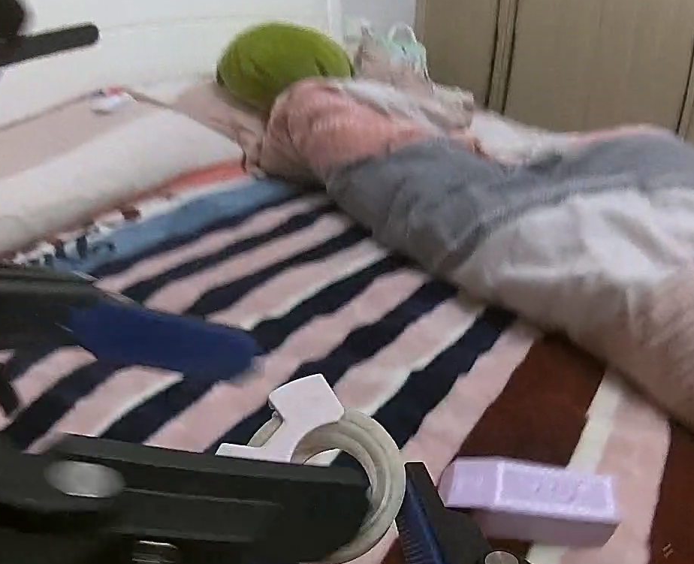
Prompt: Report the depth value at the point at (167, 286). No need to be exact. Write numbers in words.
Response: forty-three centimetres

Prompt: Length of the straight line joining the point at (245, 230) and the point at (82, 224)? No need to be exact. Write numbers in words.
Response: twenty-two centimetres

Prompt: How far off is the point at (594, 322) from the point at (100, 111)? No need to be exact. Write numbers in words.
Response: seventy-nine centimetres

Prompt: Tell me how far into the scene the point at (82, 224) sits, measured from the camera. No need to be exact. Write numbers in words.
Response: fifty-two centimetres

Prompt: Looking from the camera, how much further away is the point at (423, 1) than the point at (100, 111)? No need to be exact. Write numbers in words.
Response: one hundred twenty centimetres

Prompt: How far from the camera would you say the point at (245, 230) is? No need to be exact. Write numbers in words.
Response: fifty-five centimetres

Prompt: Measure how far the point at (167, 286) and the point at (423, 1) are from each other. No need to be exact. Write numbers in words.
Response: two hundred six centimetres

